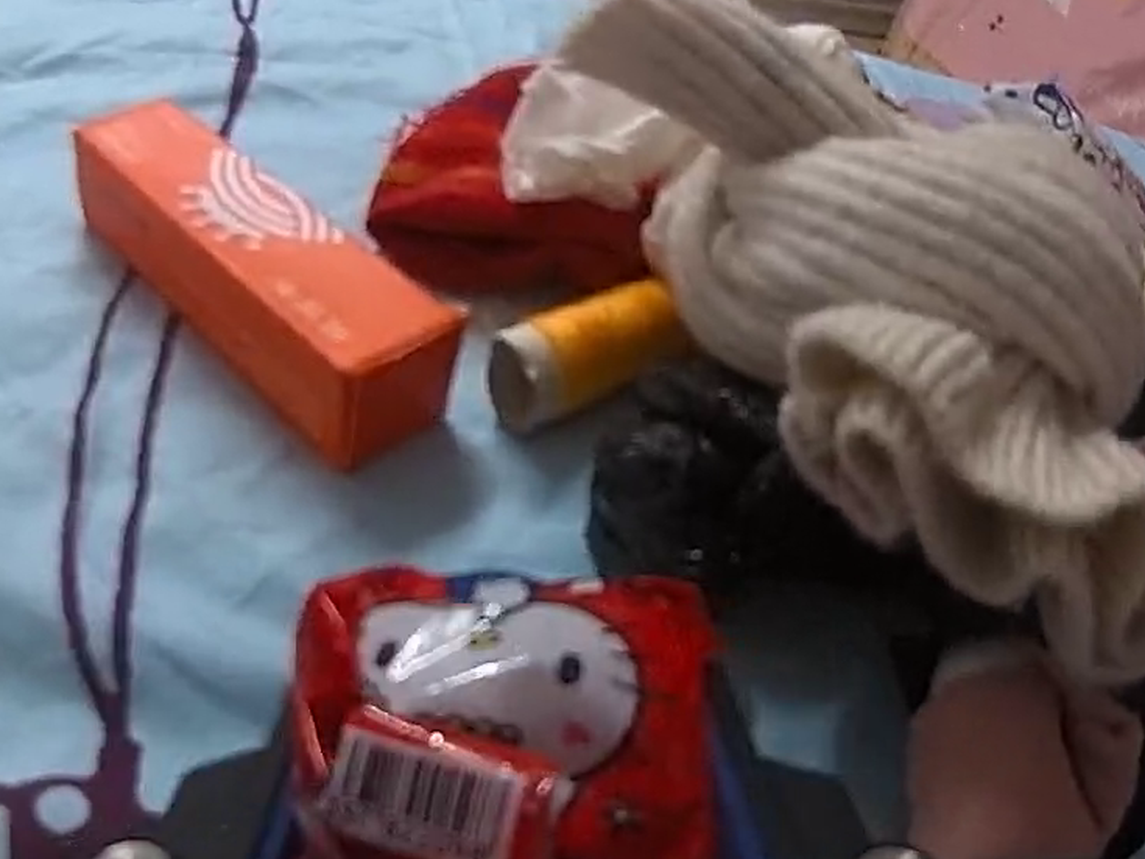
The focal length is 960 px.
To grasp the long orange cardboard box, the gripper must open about 3 cm.
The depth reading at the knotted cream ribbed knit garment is 11 cm.
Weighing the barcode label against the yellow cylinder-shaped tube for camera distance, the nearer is the barcode label.
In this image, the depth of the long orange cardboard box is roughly 15 cm.
